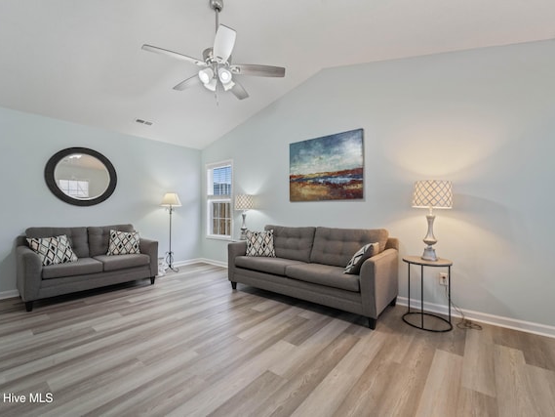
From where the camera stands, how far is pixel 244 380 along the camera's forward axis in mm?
1745

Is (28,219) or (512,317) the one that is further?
(28,219)

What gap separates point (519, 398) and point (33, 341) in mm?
3723

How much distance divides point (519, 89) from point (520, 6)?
739 millimetres

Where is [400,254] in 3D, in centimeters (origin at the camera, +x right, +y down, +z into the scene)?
(152, 57, 316)

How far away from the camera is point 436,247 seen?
9.64 ft

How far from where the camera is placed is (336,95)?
364 centimetres

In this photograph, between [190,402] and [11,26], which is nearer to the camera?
[190,402]

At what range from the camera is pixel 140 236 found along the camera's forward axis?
4.70 meters

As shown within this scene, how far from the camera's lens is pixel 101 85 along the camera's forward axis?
10.6ft

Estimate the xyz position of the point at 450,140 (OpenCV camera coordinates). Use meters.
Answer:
(1.92, -0.76, 2.84)

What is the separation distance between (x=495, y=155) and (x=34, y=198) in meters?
5.80

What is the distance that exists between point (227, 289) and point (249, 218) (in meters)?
1.49

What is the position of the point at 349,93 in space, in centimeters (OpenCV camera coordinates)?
(100, -160, 353)

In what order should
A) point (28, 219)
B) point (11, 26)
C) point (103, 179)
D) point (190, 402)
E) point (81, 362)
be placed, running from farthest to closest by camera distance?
point (103, 179), point (28, 219), point (11, 26), point (81, 362), point (190, 402)

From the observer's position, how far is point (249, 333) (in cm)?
241

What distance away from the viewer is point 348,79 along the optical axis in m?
3.54

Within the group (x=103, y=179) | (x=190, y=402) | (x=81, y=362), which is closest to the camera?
(x=190, y=402)

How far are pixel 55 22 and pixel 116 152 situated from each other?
227 centimetres

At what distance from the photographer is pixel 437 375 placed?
181 cm

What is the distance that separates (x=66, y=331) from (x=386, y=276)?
10.6 feet

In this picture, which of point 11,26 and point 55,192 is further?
point 55,192

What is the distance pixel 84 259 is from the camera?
143 inches
